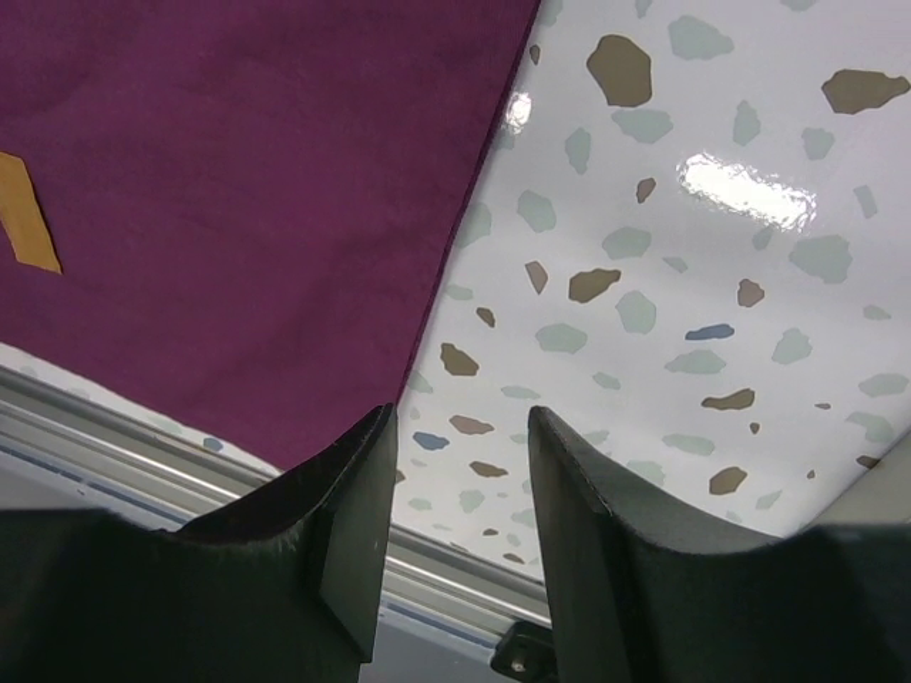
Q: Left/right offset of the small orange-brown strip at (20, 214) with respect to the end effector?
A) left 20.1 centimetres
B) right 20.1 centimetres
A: A
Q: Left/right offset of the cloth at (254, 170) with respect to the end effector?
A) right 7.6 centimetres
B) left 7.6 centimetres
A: B
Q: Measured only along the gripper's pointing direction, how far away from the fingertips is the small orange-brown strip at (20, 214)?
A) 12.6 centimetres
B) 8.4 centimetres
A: A
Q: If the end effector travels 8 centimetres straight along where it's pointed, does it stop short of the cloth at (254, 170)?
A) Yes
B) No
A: A
